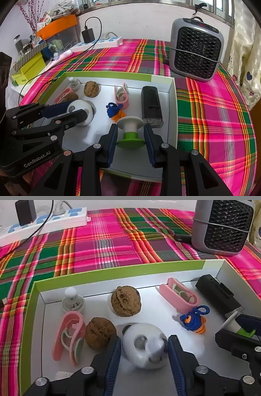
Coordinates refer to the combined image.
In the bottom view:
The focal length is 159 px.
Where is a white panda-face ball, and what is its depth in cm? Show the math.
Pixel: (145, 348)
Endpoints: (122, 344), (165, 347)
Apparent span = sqrt((165 - 122)**2 + (347 - 344)**2) = 43 px
Real span ~ 3.1 cm
Depth = focal length * real span / apparent span = 159 * 3.1 / 43 = 11.5 cm
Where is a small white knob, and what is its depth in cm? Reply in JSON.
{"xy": [72, 301], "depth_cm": 14.1}
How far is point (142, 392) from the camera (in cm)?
11.3
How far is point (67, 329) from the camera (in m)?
0.13
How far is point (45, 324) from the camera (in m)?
0.14
